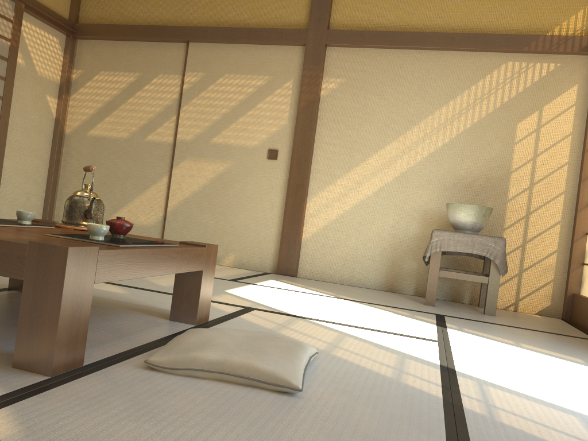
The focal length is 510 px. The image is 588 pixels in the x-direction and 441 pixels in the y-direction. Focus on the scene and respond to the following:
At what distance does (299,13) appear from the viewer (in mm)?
4972

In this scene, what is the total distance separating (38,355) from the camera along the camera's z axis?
53.9 inches

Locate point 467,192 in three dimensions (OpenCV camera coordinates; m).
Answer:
(1.53, -0.25, 4.50)

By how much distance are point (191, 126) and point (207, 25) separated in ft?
3.44

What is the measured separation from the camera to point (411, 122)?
15.3ft

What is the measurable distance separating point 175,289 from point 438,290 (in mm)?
2942

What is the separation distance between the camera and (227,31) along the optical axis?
5.09 meters

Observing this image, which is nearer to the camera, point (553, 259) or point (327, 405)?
point (327, 405)

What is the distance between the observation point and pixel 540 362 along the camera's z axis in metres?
2.35

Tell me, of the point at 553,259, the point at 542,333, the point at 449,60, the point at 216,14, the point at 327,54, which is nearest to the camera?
the point at 542,333

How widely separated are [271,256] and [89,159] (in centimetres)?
233

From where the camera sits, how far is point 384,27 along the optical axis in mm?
4750

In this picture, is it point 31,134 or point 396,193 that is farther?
point 31,134

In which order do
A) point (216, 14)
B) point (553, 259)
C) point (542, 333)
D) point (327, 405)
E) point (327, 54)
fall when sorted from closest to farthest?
1. point (327, 405)
2. point (542, 333)
3. point (553, 259)
4. point (327, 54)
5. point (216, 14)

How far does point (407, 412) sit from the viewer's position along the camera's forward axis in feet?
4.72

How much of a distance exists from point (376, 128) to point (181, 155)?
2007 millimetres

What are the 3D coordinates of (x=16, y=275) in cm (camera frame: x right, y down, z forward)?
(-76, 15, 140)

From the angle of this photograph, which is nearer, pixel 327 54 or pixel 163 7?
pixel 327 54

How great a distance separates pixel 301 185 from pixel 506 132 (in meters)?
1.87

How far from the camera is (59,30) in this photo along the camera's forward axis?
5.42 metres

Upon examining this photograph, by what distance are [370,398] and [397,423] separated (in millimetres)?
179

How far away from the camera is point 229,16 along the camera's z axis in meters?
5.16

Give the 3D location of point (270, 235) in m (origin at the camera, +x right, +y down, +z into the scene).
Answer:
(-0.23, 0.15, 4.96)
